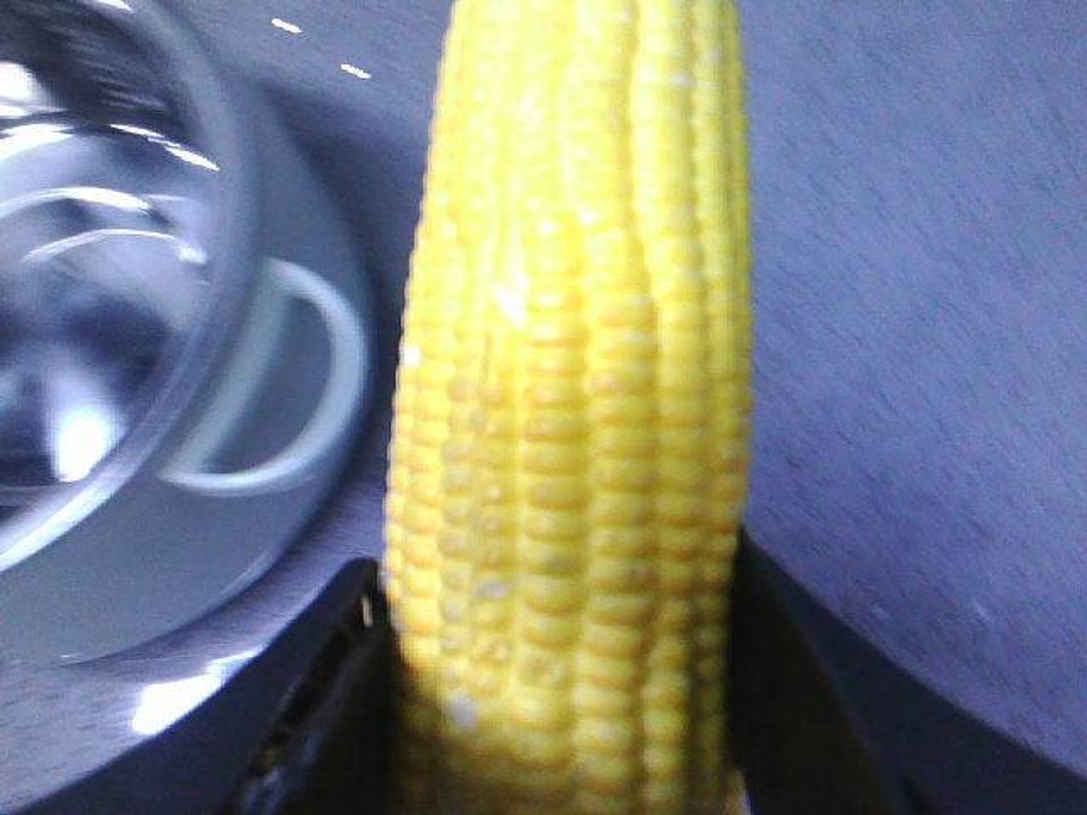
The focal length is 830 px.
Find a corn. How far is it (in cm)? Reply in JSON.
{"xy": [568, 474], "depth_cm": 9.5}
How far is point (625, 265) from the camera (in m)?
0.10
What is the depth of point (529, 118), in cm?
10.0
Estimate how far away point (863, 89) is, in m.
0.41
